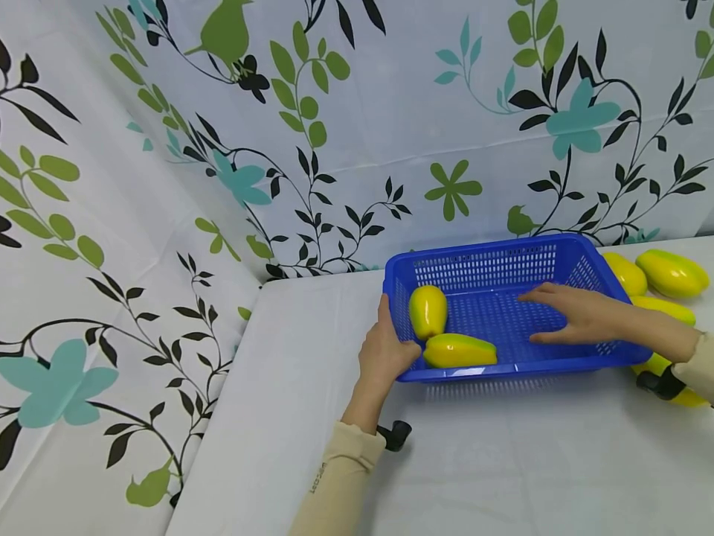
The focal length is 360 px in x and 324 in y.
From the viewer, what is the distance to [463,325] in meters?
0.623

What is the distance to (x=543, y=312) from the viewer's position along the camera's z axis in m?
0.598

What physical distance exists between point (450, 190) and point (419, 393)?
1.270 feet

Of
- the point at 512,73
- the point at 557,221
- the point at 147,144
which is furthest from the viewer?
the point at 557,221

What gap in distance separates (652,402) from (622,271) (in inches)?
8.86

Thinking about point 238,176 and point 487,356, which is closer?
point 487,356

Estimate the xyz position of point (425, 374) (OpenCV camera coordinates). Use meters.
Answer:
(0.093, 0.161, 0.481)

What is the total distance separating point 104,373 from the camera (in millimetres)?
469

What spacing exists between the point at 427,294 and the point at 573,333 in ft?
0.803

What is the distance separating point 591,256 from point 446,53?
0.399 metres

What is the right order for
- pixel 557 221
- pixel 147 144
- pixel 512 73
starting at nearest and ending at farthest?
pixel 512 73 < pixel 147 144 < pixel 557 221

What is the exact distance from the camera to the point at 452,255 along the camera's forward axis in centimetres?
63.0

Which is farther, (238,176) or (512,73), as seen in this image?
(238,176)

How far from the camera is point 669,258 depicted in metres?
0.543

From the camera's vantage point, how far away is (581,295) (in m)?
0.434

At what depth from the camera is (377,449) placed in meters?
0.403

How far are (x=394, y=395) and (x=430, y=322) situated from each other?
0.139 m

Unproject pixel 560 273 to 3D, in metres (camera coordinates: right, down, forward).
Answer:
(0.366, 0.012, 0.612)

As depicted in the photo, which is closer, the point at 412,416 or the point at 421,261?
the point at 412,416

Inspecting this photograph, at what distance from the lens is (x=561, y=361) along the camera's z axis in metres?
0.519

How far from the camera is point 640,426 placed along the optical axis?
17.17 inches

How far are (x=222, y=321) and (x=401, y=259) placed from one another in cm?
36.1

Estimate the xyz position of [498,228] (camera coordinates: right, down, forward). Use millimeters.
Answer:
(279, -86, 684)
